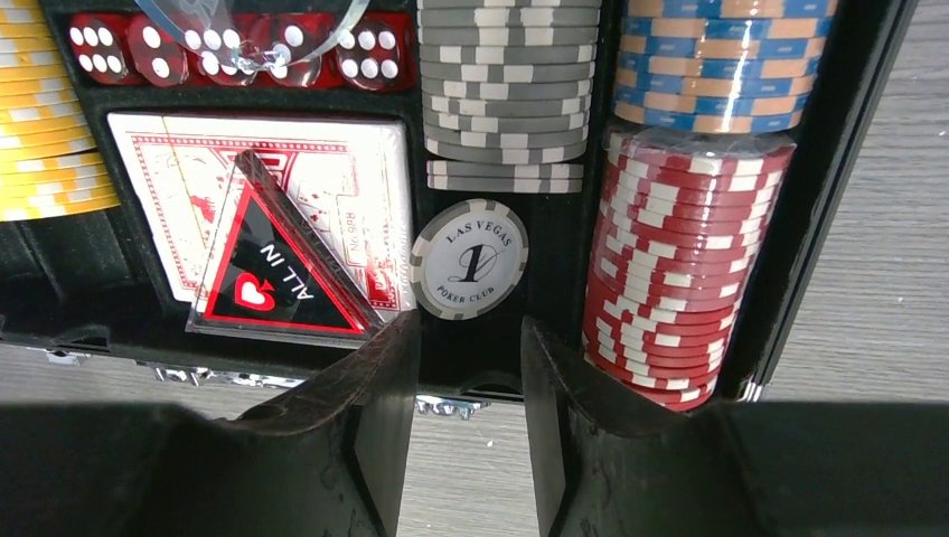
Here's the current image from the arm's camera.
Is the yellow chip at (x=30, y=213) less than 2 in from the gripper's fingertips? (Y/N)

N

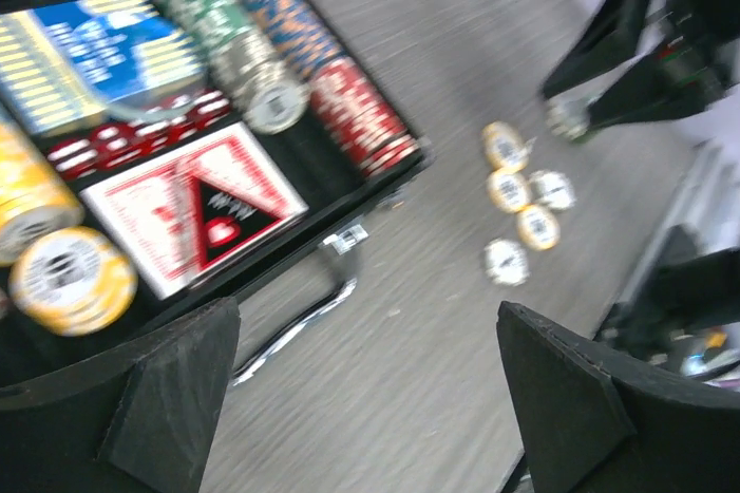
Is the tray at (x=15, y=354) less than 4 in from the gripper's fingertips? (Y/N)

N

